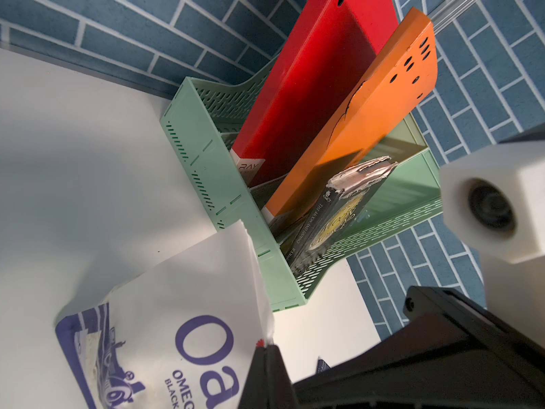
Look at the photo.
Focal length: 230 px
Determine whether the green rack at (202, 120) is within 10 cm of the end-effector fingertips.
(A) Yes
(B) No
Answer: (B)
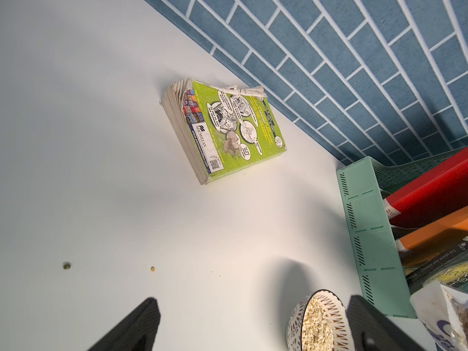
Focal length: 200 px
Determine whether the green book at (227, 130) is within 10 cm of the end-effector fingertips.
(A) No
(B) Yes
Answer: (A)
